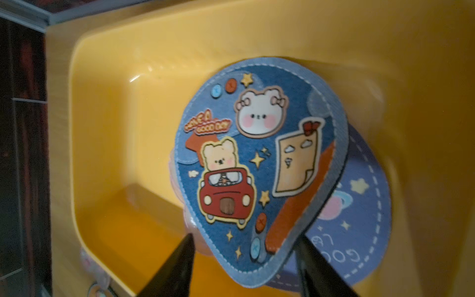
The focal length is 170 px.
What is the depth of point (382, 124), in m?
0.13
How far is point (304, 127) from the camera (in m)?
0.13
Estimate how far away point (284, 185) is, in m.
0.14
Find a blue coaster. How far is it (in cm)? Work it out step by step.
Location: (261, 141)
Opposite edges: (202, 234), (311, 72)
Apparent span = √((311 − 202)² + (234 − 72)²) = 195 px
Real span ≈ 17.7 cm
Depth = focal length × real span ÷ apparent span = 170 × 17.7 ÷ 195 = 15.4 cm
